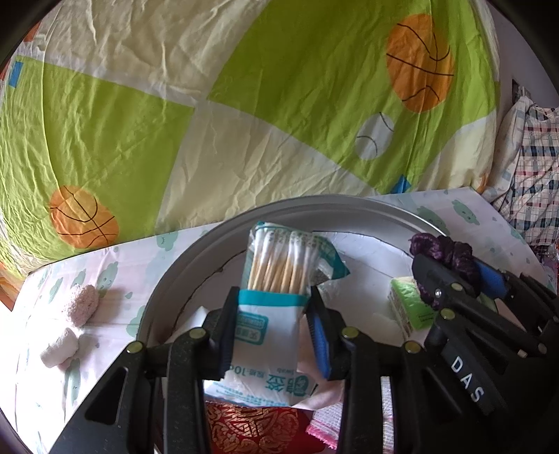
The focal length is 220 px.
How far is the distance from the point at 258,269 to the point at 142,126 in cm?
20.7

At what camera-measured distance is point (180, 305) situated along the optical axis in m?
0.176

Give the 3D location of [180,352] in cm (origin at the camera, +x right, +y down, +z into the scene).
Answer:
(-3.3, 4.1, 6.4)

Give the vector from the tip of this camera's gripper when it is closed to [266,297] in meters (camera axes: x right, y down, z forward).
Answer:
(-0.003, -0.007, -0.031)

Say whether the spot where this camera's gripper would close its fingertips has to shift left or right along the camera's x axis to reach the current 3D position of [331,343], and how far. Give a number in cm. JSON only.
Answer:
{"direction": "right", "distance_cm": 2.3}

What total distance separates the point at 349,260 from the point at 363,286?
0.035 m

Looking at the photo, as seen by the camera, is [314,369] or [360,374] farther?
[314,369]

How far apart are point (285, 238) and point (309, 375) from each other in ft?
0.245

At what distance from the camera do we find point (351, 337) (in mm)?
75

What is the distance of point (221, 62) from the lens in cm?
15.3

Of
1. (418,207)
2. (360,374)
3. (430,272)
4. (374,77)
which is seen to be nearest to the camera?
(360,374)

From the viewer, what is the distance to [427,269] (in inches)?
4.26

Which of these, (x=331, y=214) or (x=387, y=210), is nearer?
(x=387, y=210)

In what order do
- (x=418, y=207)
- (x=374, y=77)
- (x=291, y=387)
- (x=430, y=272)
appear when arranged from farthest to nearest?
1. (x=418, y=207)
2. (x=374, y=77)
3. (x=430, y=272)
4. (x=291, y=387)

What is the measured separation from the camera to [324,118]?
22.9 centimetres

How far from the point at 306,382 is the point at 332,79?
284mm

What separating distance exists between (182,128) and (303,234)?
0.614 feet

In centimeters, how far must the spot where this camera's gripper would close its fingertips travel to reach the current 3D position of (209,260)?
9.6

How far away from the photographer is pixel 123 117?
16.3 centimetres

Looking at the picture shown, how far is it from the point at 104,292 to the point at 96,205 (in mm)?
129

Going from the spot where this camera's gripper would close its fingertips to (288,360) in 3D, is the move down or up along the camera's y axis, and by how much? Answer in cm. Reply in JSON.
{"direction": "down", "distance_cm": 2.1}

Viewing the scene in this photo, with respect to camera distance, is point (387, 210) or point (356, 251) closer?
point (387, 210)

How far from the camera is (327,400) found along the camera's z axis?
9.3 centimetres

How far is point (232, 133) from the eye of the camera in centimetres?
22.6

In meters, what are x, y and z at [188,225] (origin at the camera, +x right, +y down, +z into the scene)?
(-0.130, -0.021, 0.312)

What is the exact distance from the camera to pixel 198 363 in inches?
2.55

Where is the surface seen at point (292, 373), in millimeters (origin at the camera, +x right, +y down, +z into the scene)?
(9, 62, 85)
